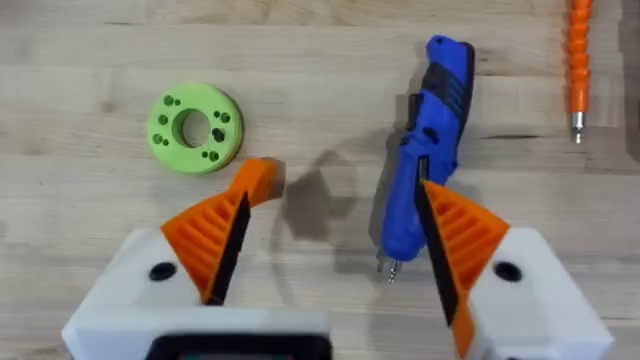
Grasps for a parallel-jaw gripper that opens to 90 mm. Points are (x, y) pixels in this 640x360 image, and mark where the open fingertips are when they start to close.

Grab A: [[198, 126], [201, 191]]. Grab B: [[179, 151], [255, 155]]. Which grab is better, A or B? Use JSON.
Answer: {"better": "A", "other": "finger_hits_object"}

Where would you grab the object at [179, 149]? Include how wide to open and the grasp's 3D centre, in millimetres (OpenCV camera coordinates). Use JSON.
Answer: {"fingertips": [[186, 183], [198, 133]], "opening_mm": 51, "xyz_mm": [-133, -16, 366]}

